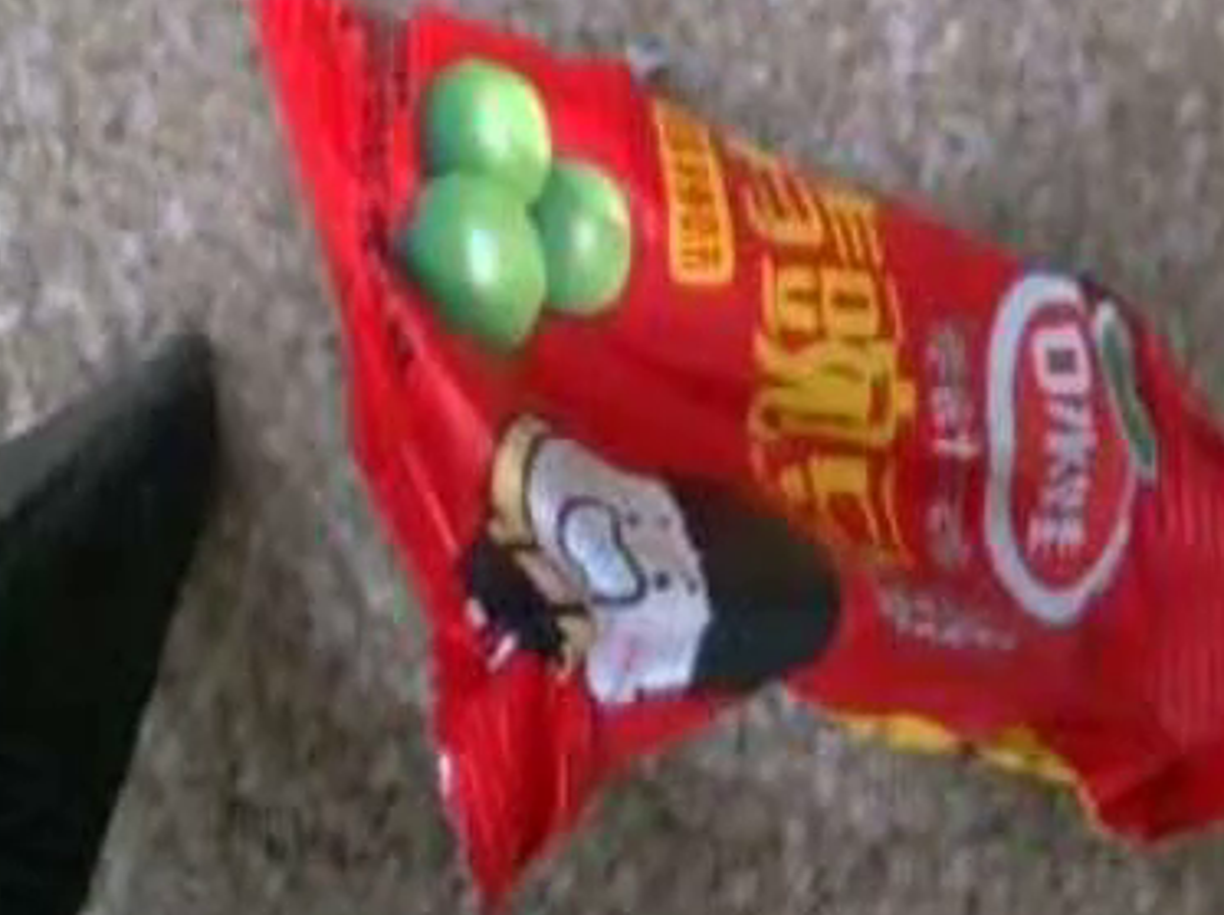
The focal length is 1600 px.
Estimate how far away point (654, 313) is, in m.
0.104
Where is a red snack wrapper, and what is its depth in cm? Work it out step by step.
Pixel: (756, 460)
Opposite edges: (356, 445), (1179, 368)
Span in the image = √((1179 - 356)² + (445 - 368)²) = 827 px
Physical span ≈ 5.9 cm
Depth = focal length · physical span / span in the image = 1600 · 5.9 / 827 = 11.4 cm
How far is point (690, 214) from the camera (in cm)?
10.5
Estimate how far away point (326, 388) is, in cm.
11.2
